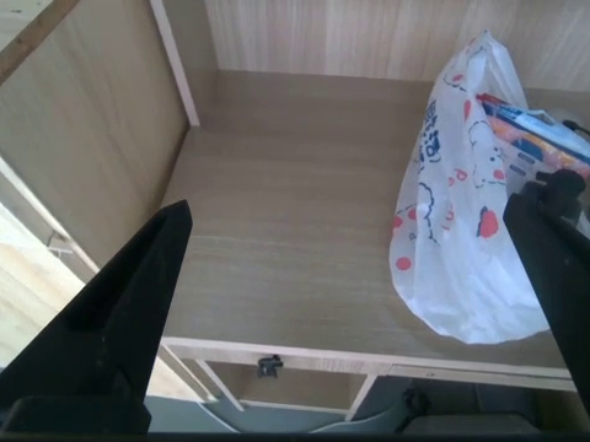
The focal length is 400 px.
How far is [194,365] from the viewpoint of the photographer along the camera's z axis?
0.828 meters

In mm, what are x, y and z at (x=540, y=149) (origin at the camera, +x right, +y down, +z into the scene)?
(265, -78, 437)

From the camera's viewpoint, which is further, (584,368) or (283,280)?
(283,280)

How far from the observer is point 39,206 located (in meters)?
0.368

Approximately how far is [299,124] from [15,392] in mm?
601

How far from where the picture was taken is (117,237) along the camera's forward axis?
0.489 metres

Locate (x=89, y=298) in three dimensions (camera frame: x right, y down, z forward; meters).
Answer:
(-0.044, 0.017, 0.089)

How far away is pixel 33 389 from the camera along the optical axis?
71mm

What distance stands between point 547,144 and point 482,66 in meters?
0.116

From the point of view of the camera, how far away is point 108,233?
18.56 inches

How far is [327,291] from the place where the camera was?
47.6cm

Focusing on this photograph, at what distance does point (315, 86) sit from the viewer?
27.32 inches

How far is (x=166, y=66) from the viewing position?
1.820 ft

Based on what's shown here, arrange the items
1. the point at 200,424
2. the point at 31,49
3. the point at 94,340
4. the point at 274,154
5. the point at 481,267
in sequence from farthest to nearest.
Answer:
1. the point at 200,424
2. the point at 274,154
3. the point at 481,267
4. the point at 31,49
5. the point at 94,340

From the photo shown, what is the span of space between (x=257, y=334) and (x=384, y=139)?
1.153 feet

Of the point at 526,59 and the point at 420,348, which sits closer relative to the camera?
the point at 420,348

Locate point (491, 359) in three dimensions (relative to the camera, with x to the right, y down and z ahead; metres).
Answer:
(0.209, 0.148, 0.429)

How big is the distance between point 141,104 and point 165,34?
9.2cm

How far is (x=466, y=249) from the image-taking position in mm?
398

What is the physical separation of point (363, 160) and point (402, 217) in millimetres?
137

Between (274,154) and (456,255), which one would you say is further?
(274,154)

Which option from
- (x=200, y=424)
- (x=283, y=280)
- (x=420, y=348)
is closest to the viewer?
(x=420, y=348)

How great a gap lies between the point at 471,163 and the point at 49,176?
405 millimetres
